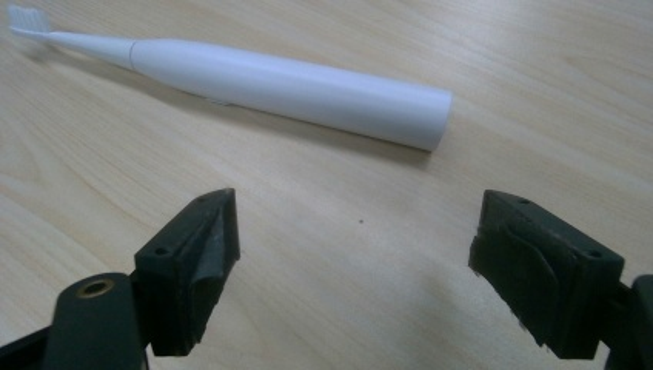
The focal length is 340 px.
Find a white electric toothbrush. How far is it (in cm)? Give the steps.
Location: (254, 85)
Endpoints: (220, 101), (232, 48)
Size in pixels = √((232 − 220)² + (101 − 48)²) = 54 px
Actual size ≈ 2.5 cm
Distance from the camera = focal length × actual size ÷ size in pixels = 340 × 2.5 ÷ 54 = 15.7 cm
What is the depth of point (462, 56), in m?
0.188
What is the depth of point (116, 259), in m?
0.133
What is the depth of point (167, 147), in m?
0.158
